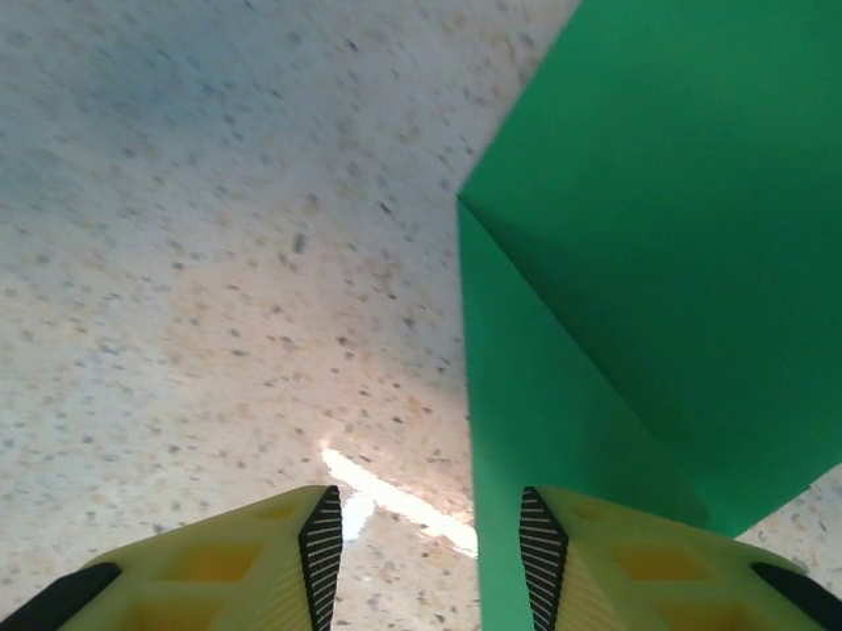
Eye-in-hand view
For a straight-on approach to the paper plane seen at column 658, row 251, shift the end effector 5.0 centimetres right and 3.6 centimetres up.
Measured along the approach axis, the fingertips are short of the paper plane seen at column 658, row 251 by 3.9 centimetres.
